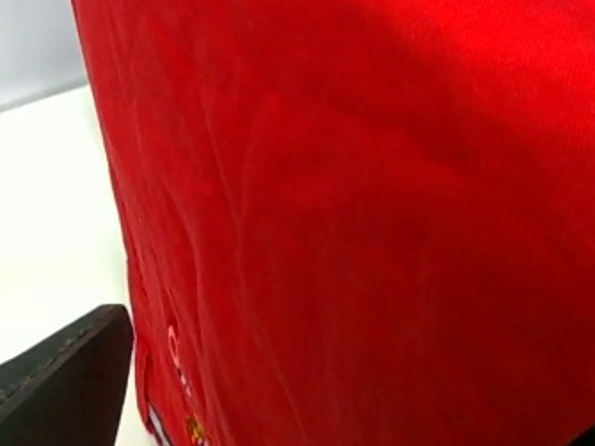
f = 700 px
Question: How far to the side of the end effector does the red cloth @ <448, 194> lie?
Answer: Maybe 2.1 centimetres right.

